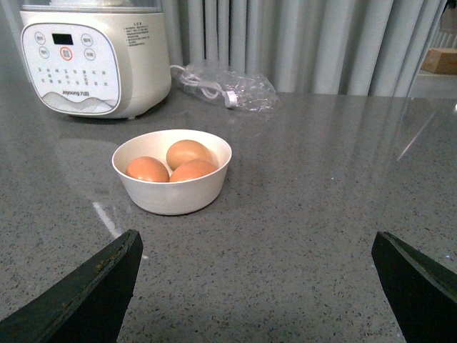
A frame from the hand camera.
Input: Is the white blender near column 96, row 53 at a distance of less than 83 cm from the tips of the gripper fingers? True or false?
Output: True.
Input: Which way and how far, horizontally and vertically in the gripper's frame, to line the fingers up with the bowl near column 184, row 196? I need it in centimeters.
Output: Left: 4.8 cm and down: 7.5 cm.
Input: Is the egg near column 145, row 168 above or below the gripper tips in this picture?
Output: Above.
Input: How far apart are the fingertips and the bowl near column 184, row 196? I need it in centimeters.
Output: 16.1 cm.
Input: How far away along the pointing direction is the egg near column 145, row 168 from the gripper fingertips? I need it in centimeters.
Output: 15.8 cm.
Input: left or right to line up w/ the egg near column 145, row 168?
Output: Left.
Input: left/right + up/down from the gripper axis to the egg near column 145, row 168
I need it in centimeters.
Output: Left: 8.7 cm and down: 5.9 cm.
